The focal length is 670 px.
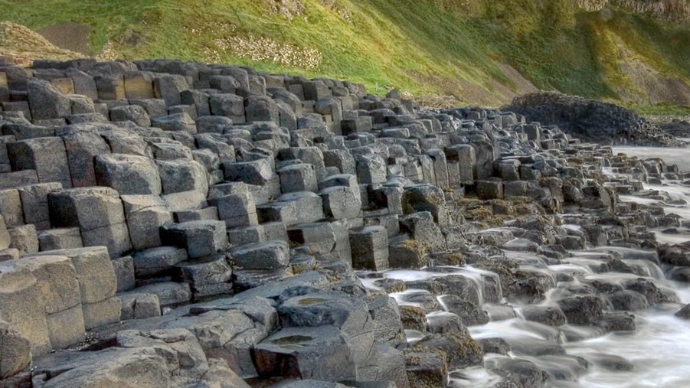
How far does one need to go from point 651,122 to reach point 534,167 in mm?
45951

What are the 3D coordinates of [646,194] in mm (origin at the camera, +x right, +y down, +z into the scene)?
(9803, -21, 20237)

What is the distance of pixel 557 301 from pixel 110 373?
680 cm

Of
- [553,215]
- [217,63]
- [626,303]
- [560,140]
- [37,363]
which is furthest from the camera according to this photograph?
[217,63]

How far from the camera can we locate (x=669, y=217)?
1552 cm

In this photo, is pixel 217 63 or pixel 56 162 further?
pixel 217 63

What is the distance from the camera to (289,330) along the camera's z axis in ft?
22.2

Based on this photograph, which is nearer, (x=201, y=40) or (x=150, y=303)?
(x=150, y=303)

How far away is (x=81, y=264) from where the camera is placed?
23.4ft

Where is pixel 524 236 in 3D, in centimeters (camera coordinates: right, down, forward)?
(377, 89, 1350)

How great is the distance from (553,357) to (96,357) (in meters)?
5.35

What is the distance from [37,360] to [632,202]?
53.7ft

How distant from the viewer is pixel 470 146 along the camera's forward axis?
60.7 ft

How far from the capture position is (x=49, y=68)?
744 inches

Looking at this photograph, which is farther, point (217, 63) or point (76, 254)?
point (217, 63)

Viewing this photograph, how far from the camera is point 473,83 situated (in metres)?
73.3

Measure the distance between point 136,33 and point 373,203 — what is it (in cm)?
3325

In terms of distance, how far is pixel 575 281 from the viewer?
10.9m

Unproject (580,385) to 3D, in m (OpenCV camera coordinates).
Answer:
(2.88, 2.36, 7.69)

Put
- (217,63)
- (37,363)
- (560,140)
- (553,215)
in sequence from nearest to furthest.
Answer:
(37,363) < (553,215) < (560,140) < (217,63)

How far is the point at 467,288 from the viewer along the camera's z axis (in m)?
9.76

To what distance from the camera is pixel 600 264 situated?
1167 cm

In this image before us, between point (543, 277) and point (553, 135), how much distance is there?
2661 centimetres
